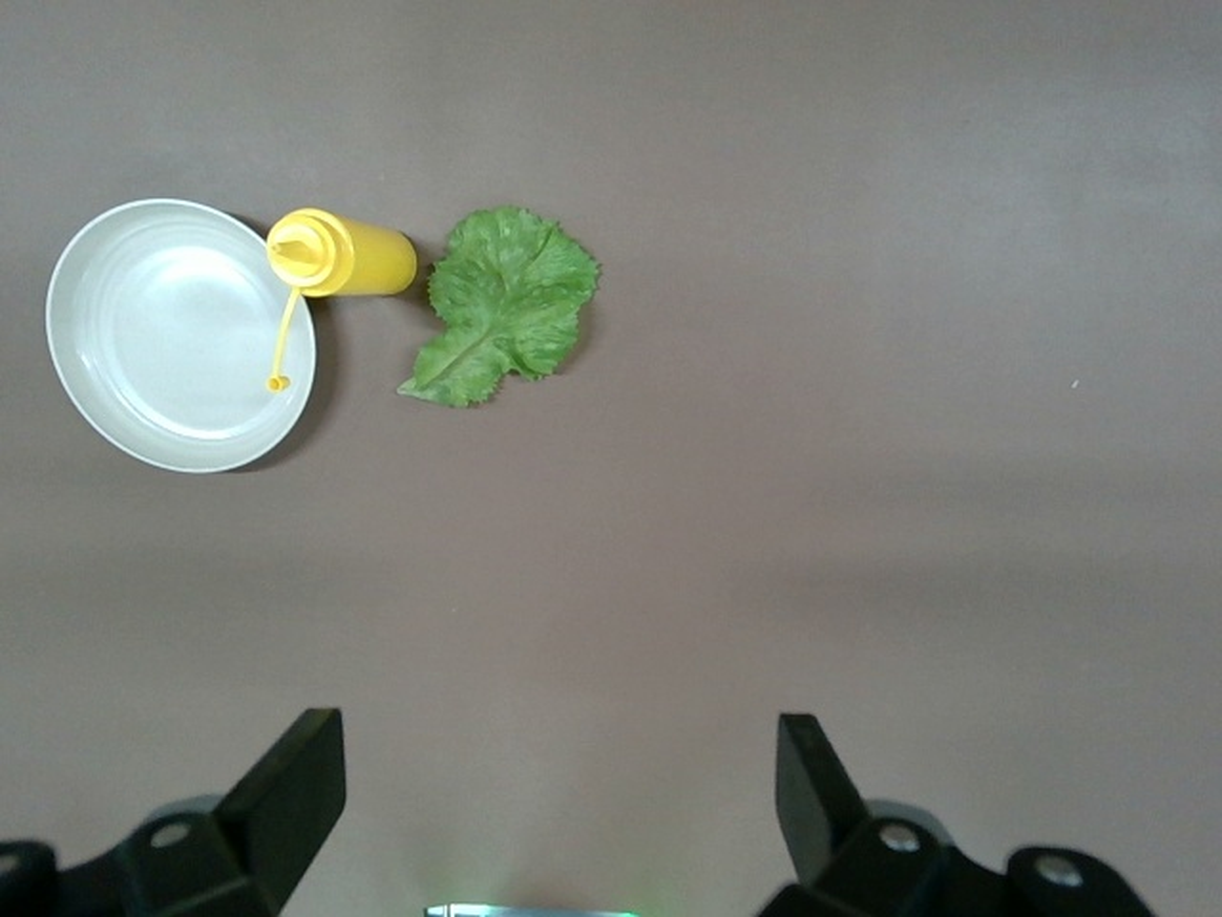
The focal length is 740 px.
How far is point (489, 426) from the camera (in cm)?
56.7
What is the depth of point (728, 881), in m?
0.648
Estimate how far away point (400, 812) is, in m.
0.645
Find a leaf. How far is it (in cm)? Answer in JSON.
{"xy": [510, 285], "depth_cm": 53.2}
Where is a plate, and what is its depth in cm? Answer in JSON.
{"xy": [167, 297], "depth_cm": 54.9}
